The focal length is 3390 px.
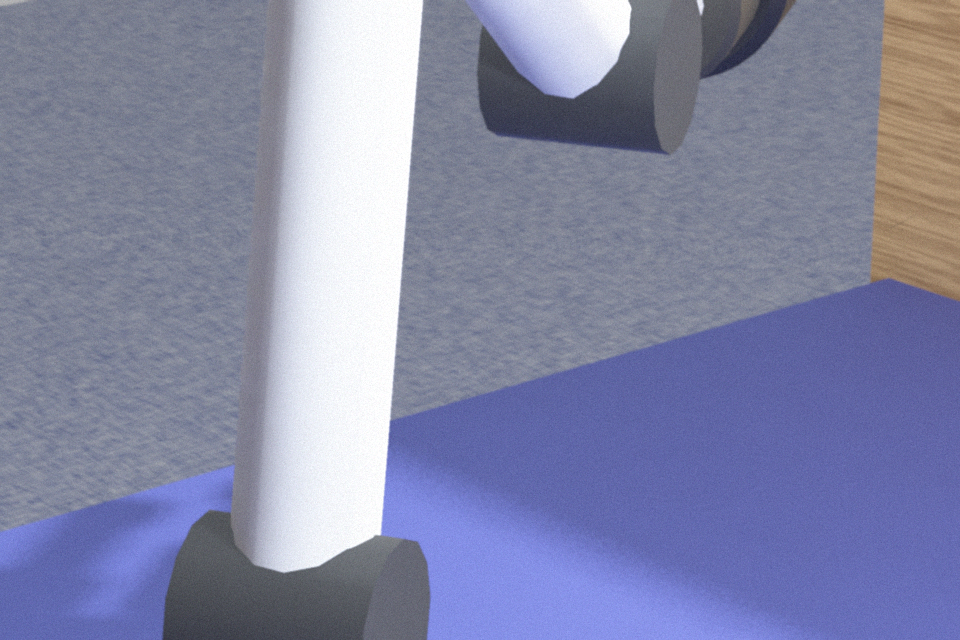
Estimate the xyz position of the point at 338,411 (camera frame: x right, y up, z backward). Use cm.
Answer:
(-3.8, -2.5, -92.1)

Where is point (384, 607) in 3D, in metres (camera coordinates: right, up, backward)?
(-0.026, -0.079, -0.927)

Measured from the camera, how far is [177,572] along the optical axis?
0.934 metres

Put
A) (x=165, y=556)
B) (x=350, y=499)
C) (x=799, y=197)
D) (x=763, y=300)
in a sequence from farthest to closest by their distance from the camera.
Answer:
(x=799, y=197)
(x=763, y=300)
(x=165, y=556)
(x=350, y=499)

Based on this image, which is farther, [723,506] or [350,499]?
[723,506]

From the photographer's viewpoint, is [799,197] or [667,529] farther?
[799,197]

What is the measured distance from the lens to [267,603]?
3.031ft

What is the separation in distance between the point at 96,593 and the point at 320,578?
1.217 ft

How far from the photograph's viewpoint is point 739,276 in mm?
4592

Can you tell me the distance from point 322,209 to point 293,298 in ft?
0.084

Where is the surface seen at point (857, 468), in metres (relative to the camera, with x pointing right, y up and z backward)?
(0.157, -0.062, -1.408)

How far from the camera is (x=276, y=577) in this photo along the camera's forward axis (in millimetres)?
926

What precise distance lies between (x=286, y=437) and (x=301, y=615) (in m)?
0.048

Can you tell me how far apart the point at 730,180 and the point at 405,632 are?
4.104 metres

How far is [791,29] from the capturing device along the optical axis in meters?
5.893

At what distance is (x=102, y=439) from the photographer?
3985 millimetres

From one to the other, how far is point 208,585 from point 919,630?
40.4 centimetres

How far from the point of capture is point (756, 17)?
118.8cm

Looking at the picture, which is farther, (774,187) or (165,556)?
(774,187)

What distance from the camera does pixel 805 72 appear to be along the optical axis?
5.617m

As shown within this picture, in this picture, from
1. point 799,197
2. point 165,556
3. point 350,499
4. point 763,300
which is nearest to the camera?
point 350,499

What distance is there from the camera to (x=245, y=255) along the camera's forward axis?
465.4 cm

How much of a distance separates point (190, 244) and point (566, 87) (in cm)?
366.0
